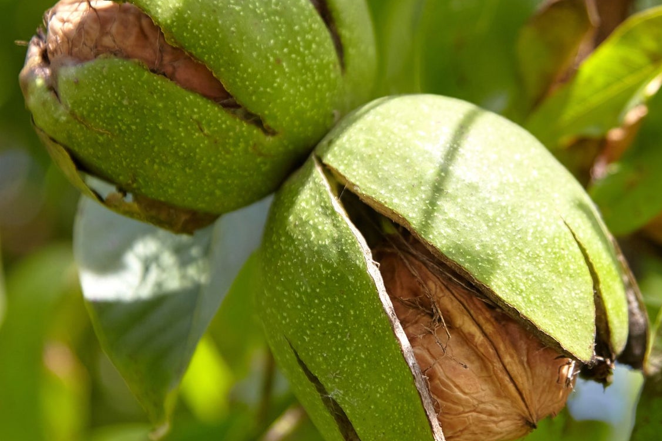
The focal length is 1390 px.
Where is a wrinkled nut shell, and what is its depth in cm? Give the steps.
Position in the image: (473, 355)
Opposite edges: (379, 246), (534, 428)
Apparent size = √((534 - 379)² + (428 - 246)²) = 239 px
Physical size ≈ 3.1 cm
Distance from the camera = focal length · physical size / apparent size = 1390 · 3.1 / 239 = 18.0 cm
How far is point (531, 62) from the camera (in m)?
0.225
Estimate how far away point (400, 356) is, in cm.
17.3
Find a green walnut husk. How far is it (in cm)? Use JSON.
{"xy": [439, 289], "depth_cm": 18.2}
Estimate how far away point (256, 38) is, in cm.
18.4
